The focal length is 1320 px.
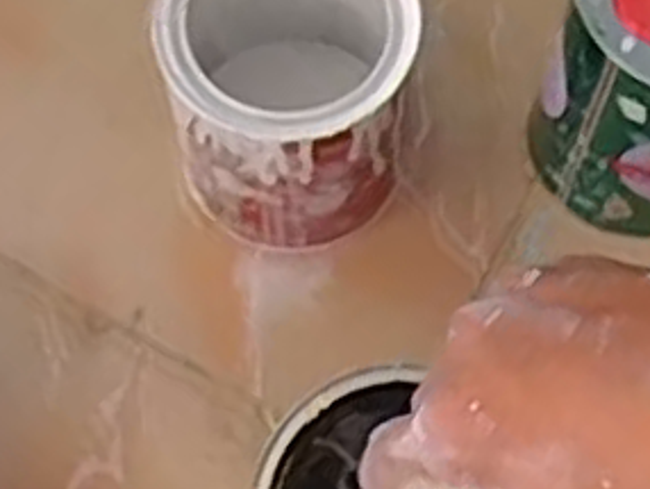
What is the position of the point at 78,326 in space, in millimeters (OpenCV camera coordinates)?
(-112, 37, 604)

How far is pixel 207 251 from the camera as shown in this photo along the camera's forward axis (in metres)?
0.61

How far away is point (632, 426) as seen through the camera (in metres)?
0.33

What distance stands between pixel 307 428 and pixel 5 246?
0.708ft

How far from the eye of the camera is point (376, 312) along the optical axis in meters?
0.60

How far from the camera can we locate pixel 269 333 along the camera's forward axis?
599 mm

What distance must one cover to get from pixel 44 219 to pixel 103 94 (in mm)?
71

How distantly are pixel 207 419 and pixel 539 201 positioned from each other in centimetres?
18.2

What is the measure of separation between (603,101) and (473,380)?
21.6 cm

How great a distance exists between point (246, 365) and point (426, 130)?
144 millimetres

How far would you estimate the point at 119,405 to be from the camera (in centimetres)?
59.1

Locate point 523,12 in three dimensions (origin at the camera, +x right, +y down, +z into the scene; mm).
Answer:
(96, -112, 635)

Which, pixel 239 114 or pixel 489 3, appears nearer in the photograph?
pixel 239 114

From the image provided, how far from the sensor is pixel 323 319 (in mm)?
600

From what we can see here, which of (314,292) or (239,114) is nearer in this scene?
(239,114)

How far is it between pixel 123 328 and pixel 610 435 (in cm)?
31.8

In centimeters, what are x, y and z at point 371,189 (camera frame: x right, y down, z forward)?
(2.1, -2.4, 59.2)

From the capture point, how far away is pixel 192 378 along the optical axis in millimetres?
595

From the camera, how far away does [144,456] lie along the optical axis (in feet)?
1.92

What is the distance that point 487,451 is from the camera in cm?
34.3
